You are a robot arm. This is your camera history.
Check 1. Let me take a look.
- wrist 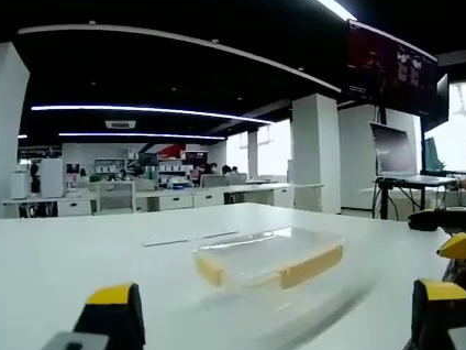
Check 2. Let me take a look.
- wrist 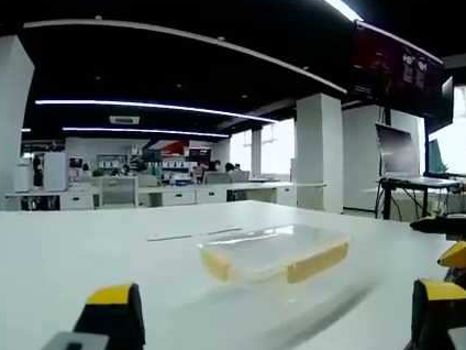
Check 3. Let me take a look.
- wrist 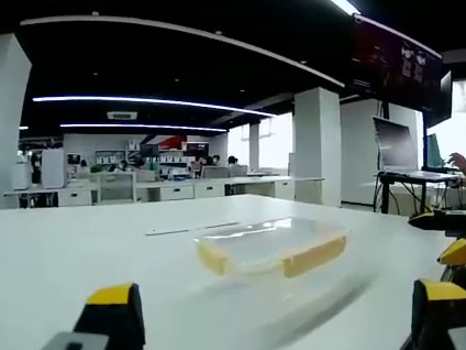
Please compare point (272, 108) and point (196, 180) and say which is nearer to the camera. point (196, 180)
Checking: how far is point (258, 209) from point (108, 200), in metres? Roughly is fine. about 1.9 m
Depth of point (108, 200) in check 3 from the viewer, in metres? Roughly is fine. about 2.2 m
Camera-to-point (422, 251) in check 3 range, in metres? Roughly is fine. about 0.3 m
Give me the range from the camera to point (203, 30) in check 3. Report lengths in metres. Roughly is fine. about 2.7 m
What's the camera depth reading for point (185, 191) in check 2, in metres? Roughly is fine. about 2.7 m
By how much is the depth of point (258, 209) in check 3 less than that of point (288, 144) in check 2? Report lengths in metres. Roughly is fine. 4.9 m
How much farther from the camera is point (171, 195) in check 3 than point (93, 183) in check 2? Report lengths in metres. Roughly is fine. 0.4 m
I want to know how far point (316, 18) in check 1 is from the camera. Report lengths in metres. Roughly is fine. about 2.4 m
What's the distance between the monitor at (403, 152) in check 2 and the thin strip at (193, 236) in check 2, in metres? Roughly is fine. about 1.0 m
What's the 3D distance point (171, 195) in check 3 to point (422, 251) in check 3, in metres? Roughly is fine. about 2.5 m
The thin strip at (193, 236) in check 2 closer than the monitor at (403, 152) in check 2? yes
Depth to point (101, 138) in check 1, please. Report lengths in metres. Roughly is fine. about 6.2 m
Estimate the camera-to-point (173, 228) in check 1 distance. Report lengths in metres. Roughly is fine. about 0.8 m
